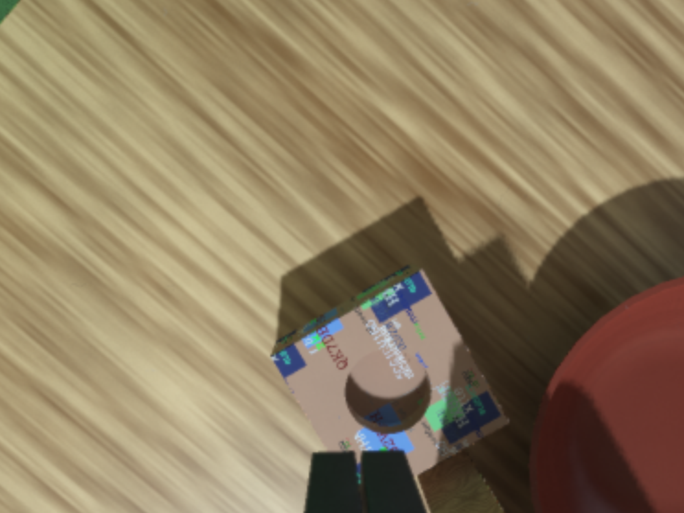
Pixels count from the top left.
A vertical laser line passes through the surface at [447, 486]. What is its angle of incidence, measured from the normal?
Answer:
90°
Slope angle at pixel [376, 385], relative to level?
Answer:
0°
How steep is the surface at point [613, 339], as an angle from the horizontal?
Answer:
39°
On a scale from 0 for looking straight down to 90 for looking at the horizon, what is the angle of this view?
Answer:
4°
